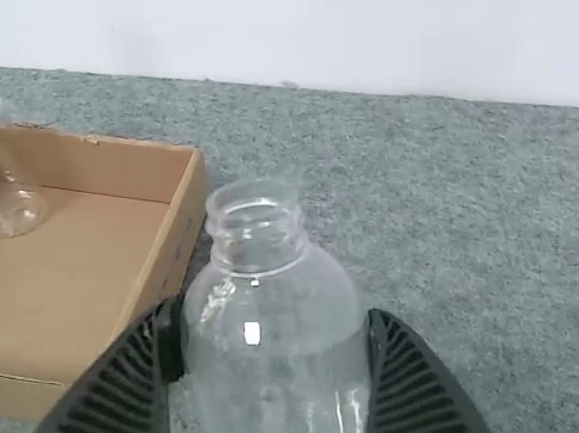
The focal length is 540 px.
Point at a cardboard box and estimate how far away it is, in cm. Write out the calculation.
Pixel: (8, 317)
Endpoints: (26, 416), (62, 133)
Apparent span = √((62 - 26)² + (416 - 133)²) = 285 px
Physical span ≈ 15.7 cm
Depth = focal length · physical span / apparent span = 540 · 15.7 / 285 = 29.7 cm
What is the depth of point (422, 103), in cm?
41.2
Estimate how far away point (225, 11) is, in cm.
39.8
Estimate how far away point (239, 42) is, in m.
0.412
